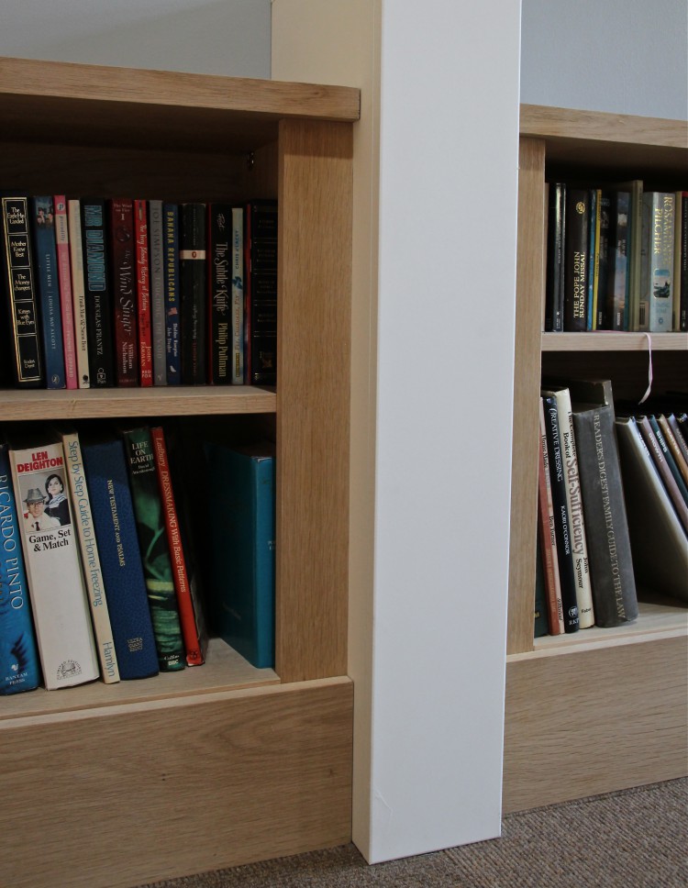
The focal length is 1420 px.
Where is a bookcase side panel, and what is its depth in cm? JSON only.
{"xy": [312, 395], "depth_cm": 132.9}
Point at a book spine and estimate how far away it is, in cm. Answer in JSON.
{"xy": [91, 559], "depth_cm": 131.6}
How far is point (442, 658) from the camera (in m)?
1.342
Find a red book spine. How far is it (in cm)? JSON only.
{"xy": [176, 552], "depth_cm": 136.1}
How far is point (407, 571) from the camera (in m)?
1.317
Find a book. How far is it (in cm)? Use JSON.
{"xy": [53, 567], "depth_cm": 130.3}
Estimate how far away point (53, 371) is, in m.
1.348
